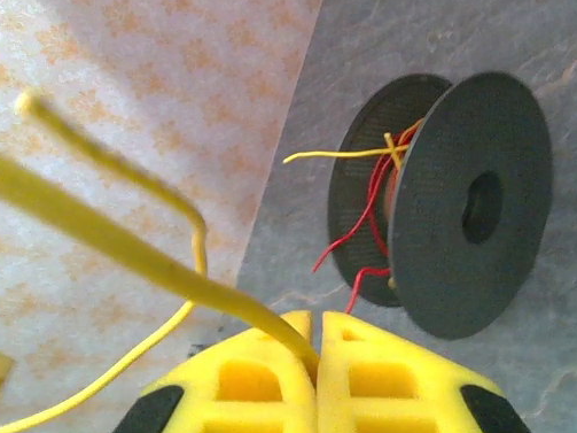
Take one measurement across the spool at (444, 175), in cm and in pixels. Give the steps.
True span ≈ 17.1 cm
Endpoints: (434, 336), (451, 86)
Span in the image = √((451 − 434)² + (336 − 86)²) = 251 px
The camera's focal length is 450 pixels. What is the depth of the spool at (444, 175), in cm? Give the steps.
Distance from the camera = focal length × true span ÷ span in the image = 450 × 17.1 ÷ 251 = 30.7 cm
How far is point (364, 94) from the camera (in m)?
0.629
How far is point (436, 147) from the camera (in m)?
0.283
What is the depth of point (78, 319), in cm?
65.5
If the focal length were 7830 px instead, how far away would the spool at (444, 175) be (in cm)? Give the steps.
Distance from the camera = focal length × true span ÷ span in the image = 7830 × 17.1 ÷ 251 = 533.4 cm
